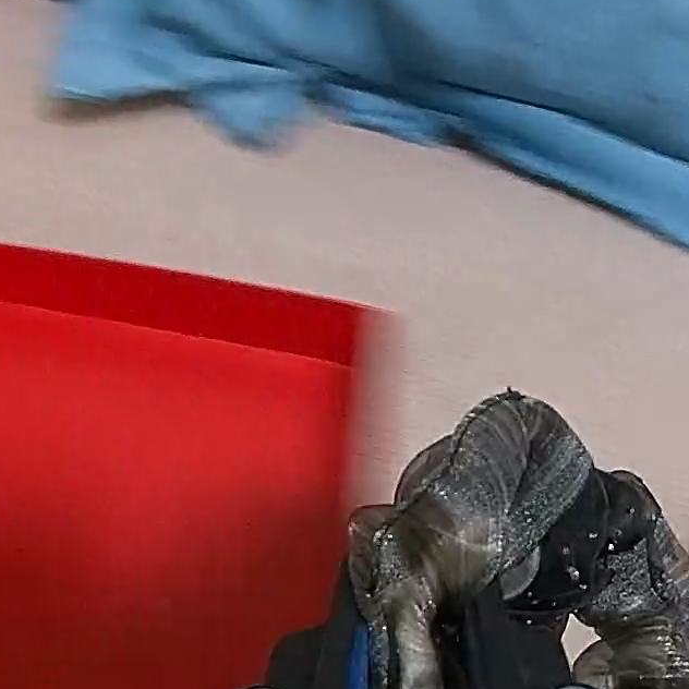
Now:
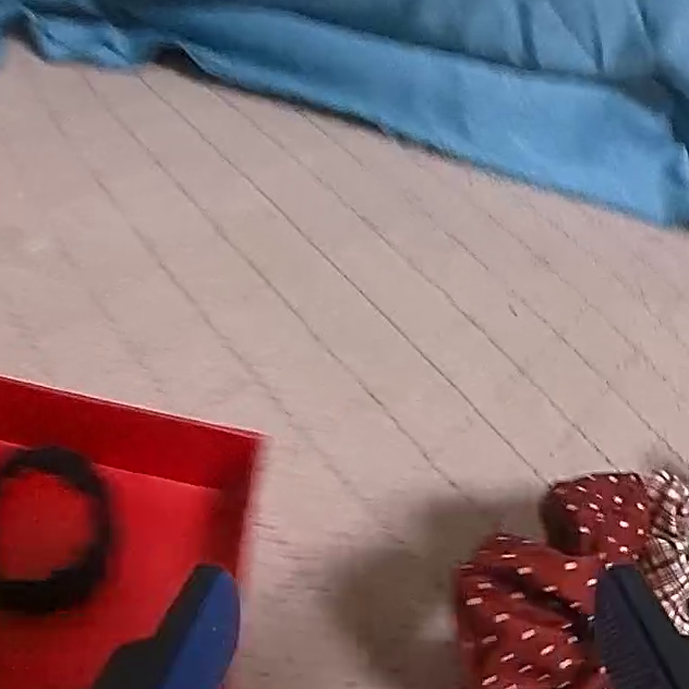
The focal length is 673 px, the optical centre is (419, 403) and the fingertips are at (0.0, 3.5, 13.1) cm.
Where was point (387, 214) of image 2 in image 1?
[660, 296]
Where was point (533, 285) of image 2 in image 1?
out of view
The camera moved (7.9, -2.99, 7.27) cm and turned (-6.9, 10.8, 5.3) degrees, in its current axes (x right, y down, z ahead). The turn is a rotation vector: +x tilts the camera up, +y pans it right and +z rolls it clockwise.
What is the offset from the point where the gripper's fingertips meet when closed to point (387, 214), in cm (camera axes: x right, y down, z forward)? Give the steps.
Same point in image 1: (660, 296)
Lens distortion: too large to triangulate
Estimated depth ≈ 33.3 cm
Right of the camera ≈ -1.6 cm
Down from the camera ≈ -9.6 cm
From the fingertips = (right, down, depth) - fingertips = (-1.6, -9.6, 33.3) - (0.0, 3.5, 13.1) = (-1.6, -13.1, 20.2) cm
Between the fingers? no
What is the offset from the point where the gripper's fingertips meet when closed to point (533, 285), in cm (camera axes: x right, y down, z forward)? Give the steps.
Same point in image 1: out of view, so can't triangulate
Estimated depth ≈ 33.3 cm
Right of the camera ≈ 5.8 cm
Down from the camera ≈ -6.0 cm
From the fingertips = (right, down, depth) - fingertips = (5.8, -6.0, 33.3) - (0.0, 3.5, 13.1) = (5.8, -9.5, 20.2) cm
Between the fingers? no
